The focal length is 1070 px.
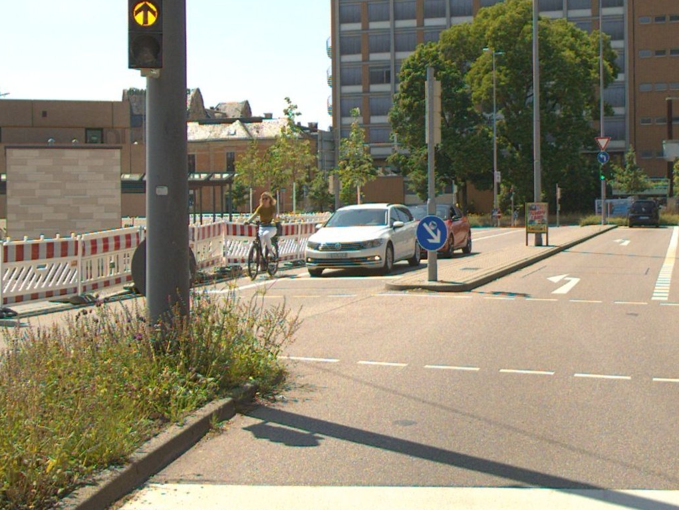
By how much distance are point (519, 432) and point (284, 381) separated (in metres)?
2.53

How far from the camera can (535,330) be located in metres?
13.1

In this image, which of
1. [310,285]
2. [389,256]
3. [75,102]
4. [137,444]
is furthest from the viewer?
[75,102]

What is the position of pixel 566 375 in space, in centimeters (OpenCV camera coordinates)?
(204, 103, 968)

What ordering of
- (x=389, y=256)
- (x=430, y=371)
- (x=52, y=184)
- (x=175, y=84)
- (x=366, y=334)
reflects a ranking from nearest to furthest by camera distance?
1. (x=175, y=84)
2. (x=430, y=371)
3. (x=366, y=334)
4. (x=389, y=256)
5. (x=52, y=184)

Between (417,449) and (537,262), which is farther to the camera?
(537,262)

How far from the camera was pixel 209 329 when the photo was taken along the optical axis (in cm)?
848

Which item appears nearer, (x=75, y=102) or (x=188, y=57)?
(x=188, y=57)

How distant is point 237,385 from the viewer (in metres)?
8.27

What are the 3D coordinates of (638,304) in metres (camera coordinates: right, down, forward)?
(4.51, 0.72, 16.22)

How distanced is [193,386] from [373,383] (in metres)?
1.96

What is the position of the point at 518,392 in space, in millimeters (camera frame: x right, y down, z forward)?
(1474, 1080, 8895)

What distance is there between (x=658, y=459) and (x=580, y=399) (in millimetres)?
2032

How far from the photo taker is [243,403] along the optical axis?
790 centimetres

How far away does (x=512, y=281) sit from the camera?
2043 cm

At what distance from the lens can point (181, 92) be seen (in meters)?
8.53

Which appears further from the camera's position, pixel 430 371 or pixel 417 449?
pixel 430 371

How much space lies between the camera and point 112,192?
26541 millimetres

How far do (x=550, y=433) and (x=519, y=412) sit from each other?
2.12 feet

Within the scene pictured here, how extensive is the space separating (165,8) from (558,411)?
423 cm

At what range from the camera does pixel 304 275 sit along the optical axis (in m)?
24.0

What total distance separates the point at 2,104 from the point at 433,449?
5911 cm

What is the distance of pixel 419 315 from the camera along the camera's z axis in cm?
1480
